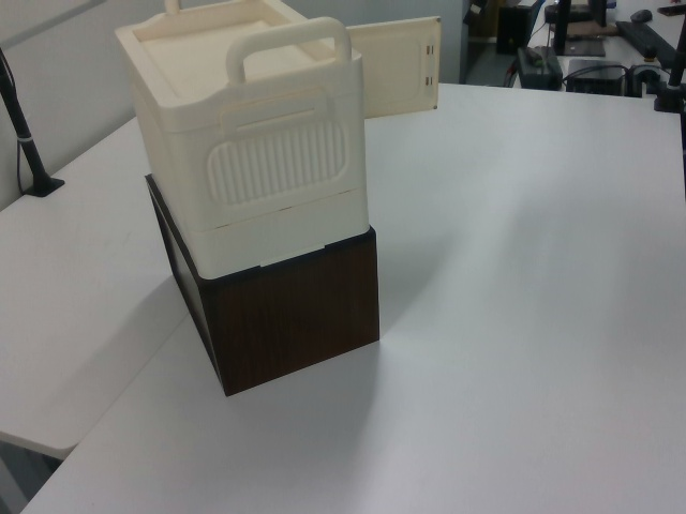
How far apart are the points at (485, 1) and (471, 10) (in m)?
0.036
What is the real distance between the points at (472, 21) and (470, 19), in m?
0.005
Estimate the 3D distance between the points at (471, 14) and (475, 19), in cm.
1.4
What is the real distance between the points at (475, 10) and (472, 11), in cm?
0.6
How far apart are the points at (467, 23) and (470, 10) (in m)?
0.022
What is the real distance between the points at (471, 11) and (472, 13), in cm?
0.4
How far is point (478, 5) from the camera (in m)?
1.095
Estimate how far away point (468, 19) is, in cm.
111.4
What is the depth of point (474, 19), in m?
1.112
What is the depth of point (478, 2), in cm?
107.9
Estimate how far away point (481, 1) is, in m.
1.075
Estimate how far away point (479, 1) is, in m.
1.076
